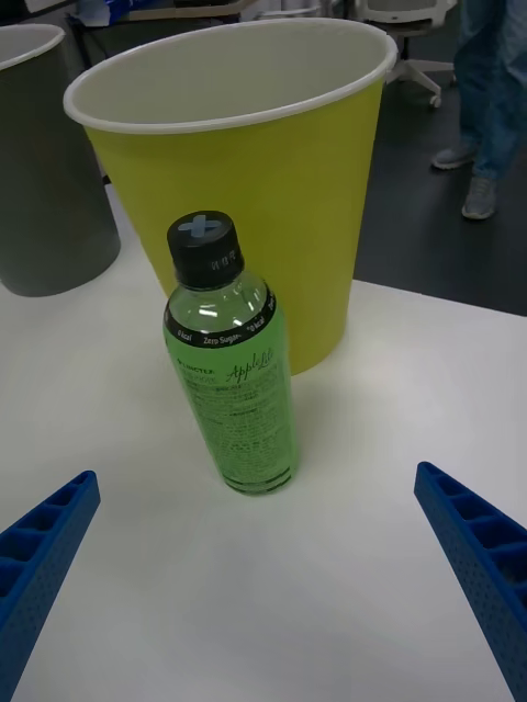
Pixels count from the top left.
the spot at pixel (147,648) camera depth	25.7cm
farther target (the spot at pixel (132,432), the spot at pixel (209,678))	The spot at pixel (132,432)
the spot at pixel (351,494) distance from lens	30.6cm
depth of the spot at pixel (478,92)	177.8cm
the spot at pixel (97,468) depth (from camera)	34.7cm
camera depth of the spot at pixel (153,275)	51.7cm
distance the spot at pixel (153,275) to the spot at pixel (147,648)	38.1cm
